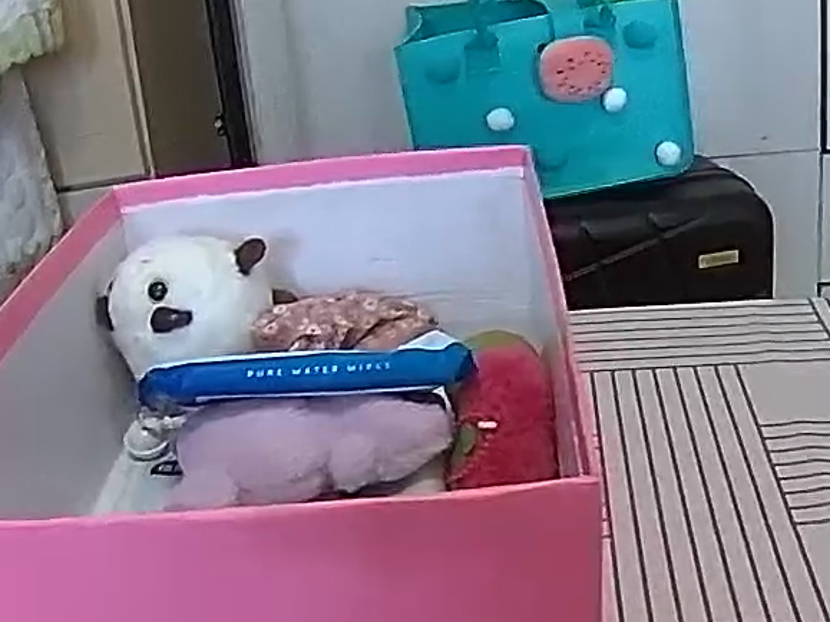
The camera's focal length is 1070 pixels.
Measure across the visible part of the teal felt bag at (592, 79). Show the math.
Physical size ≈ 29.6 cm
Endpoints: (451, 3), (691, 132)
Apparent size = √((691 − 451)² + (132 − 3)²) = 272 px
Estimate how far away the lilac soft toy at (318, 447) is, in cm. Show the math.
Physical size ≈ 10.2 cm
Endpoints: (174, 457), (451, 439)
Apparent size = √((451 − 174)² + (457 − 439)²) = 278 px
Distance from the camera = focal length × physical size / apparent size = 1070 × 10.2 / 278 = 39.3 cm
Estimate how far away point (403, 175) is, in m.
0.483
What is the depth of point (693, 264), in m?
1.125
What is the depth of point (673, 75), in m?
1.078
